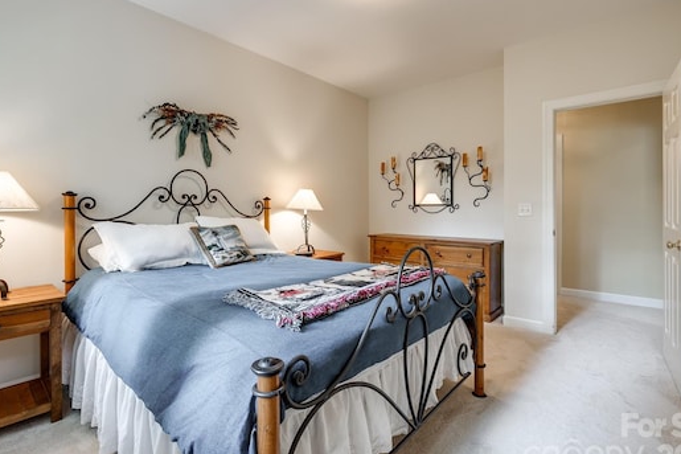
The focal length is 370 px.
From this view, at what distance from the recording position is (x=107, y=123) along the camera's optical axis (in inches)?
103

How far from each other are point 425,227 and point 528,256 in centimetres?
137

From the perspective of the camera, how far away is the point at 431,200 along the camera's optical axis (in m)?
4.51

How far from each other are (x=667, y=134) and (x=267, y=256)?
3098 millimetres

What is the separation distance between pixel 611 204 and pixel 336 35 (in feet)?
12.4

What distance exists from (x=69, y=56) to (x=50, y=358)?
1.94 meters

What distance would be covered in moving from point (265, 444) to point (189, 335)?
0.53m

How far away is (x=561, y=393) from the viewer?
2.31 metres

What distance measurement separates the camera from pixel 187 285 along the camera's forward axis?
1929 millimetres

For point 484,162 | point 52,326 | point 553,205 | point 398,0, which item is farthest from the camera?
point 484,162

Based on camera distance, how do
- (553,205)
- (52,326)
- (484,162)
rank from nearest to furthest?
1. (52,326)
2. (553,205)
3. (484,162)

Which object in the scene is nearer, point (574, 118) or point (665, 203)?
point (665, 203)

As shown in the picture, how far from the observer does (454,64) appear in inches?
153

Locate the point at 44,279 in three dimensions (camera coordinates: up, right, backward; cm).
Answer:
(-34, -194, -238)

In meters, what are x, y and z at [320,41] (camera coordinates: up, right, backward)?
(1.73, -0.19, -3.31)

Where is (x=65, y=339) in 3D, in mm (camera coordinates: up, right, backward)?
(-699, -1727, -2303)

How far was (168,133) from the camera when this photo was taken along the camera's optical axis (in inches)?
116

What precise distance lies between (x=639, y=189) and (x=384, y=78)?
319 centimetres

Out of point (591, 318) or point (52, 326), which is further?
point (591, 318)

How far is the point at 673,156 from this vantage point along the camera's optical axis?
245 cm

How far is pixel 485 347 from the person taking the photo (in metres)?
3.07

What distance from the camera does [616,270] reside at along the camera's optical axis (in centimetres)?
440

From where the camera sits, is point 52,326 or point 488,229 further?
point 488,229
